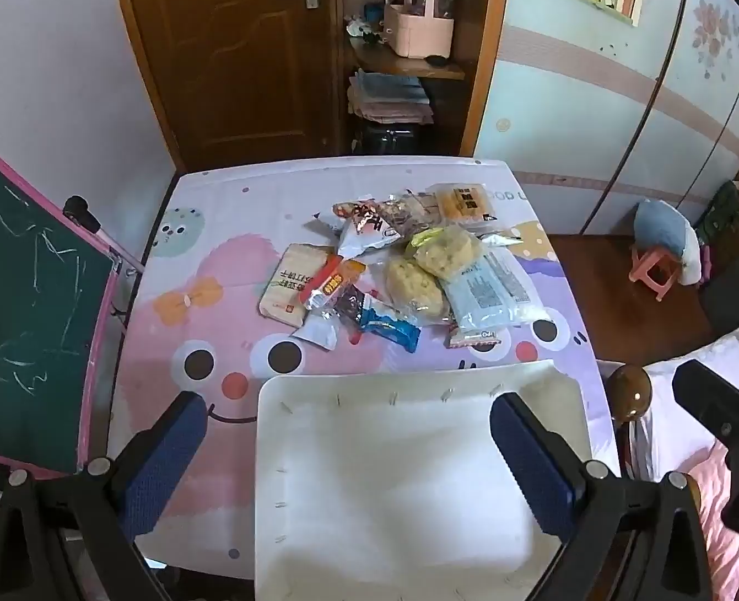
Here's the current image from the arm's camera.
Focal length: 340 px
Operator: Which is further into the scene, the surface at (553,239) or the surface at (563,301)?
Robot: the surface at (553,239)
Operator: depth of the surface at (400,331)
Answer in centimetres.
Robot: 39.2 centimeters
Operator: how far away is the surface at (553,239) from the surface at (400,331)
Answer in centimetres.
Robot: 139.4 centimeters
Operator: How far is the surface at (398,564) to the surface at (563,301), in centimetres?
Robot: 41.1 centimeters
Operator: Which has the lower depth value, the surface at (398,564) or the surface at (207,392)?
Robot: the surface at (398,564)
